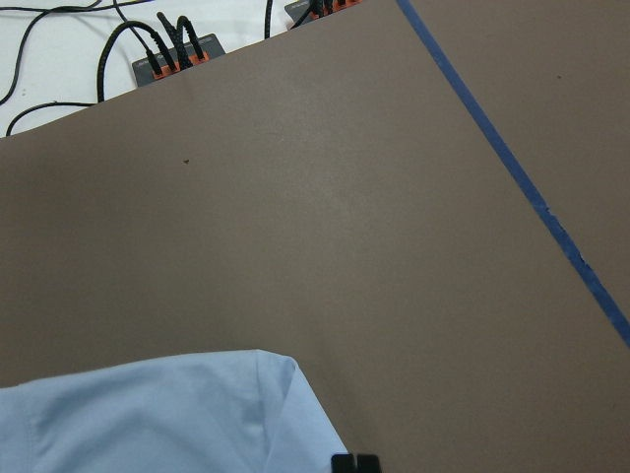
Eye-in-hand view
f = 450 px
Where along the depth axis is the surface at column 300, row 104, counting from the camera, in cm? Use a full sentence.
Along the camera's viewing axis, the surface at column 300, row 104 is 35.5 centimeters out.
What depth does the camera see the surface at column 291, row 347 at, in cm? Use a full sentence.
The camera sees the surface at column 291, row 347 at a depth of 29.1 centimeters.
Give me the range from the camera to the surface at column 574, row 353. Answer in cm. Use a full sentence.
From the viewpoint of this photo, the surface at column 574, row 353 is 28.6 centimeters away.
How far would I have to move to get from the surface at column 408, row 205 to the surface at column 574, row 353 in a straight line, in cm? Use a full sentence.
The distance separating the surface at column 408, row 205 and the surface at column 574, row 353 is roughly 14.2 centimeters.
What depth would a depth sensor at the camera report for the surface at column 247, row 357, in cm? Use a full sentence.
The depth of the surface at column 247, row 357 is 28.6 centimeters.
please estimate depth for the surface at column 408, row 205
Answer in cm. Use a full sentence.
The range from the camera to the surface at column 408, row 205 is 32.4 centimeters.
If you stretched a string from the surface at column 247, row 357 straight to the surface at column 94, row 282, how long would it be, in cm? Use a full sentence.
From the surface at column 247, row 357 to the surface at column 94, row 282 it is 11.8 centimeters.
